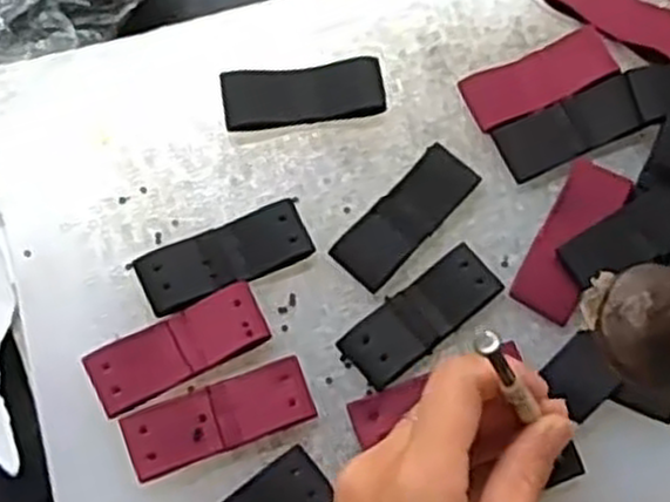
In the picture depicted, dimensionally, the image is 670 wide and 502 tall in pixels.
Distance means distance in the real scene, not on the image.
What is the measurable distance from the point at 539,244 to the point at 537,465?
9.9 cm

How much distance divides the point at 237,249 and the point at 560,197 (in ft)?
0.436

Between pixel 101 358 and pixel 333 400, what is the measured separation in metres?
0.088

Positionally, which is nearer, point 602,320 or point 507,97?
point 602,320

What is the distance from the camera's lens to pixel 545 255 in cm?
35.7

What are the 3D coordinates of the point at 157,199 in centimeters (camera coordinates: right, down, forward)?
(-7.1, -2.1, 36.9)

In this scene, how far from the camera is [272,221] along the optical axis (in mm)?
361

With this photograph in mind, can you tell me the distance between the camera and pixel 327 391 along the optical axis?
34.6 cm

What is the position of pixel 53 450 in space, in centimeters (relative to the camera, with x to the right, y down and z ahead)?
(-10.3, 7.3, 33.8)

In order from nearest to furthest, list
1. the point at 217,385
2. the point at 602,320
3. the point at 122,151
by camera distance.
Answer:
1. the point at 602,320
2. the point at 217,385
3. the point at 122,151

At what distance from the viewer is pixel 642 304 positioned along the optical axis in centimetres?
26.0

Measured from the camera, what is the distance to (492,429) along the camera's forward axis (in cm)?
30.4

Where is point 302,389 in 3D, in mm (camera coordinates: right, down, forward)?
(-12, 52, 342)

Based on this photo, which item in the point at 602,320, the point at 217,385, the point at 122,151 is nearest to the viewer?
the point at 602,320

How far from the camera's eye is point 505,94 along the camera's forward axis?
379mm

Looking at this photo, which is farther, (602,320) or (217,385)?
(217,385)

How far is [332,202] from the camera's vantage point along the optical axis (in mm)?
370

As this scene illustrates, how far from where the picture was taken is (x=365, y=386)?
345mm

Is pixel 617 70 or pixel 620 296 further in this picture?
pixel 617 70

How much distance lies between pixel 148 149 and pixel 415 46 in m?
0.123

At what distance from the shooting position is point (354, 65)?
0.389 metres

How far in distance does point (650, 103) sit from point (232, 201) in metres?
0.177

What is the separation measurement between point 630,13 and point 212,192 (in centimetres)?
19.9
